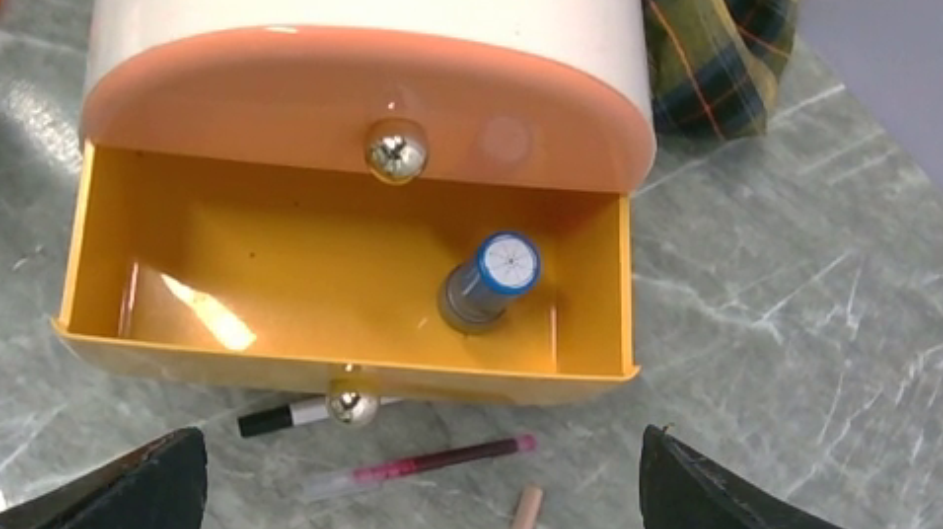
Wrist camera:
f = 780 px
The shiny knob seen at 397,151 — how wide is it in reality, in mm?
21 mm

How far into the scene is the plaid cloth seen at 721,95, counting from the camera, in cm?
48.4 cm

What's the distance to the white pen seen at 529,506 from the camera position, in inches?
18.5 in

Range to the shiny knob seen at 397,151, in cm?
26.4 cm

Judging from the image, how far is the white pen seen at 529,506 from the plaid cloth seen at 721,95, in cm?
28.2 cm

